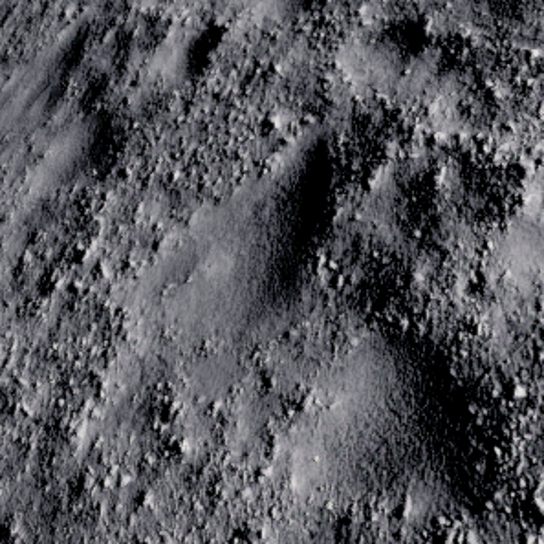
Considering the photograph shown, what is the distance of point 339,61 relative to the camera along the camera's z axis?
14.6 ft

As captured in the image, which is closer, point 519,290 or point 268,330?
point 519,290

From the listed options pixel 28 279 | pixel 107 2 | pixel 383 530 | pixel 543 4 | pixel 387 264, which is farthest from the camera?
pixel 107 2

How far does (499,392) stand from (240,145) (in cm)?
277

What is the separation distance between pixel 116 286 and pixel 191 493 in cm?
182

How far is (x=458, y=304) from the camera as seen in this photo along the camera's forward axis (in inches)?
111

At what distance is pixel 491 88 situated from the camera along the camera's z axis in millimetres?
3522

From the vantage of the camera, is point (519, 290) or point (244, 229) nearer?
point (519, 290)

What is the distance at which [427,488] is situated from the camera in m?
2.36

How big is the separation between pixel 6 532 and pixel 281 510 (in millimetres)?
1930

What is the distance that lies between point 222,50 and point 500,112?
2739 mm

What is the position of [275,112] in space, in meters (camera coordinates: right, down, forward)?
(0.08, -1.07, 4.54)

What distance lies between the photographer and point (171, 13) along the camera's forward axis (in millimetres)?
6278

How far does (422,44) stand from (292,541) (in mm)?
3213

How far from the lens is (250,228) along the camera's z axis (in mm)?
3991

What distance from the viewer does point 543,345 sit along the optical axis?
2.45 meters

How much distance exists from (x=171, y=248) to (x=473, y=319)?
2303 mm

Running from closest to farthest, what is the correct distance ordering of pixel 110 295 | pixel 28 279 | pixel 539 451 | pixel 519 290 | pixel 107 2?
pixel 539 451
pixel 519 290
pixel 110 295
pixel 28 279
pixel 107 2

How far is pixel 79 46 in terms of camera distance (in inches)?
274

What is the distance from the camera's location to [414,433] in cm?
254

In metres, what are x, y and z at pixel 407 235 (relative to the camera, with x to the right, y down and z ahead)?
(0.76, -0.18, 3.24)

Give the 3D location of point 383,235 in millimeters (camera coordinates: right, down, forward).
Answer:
(647, -184, 3332)

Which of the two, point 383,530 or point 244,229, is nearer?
point 383,530
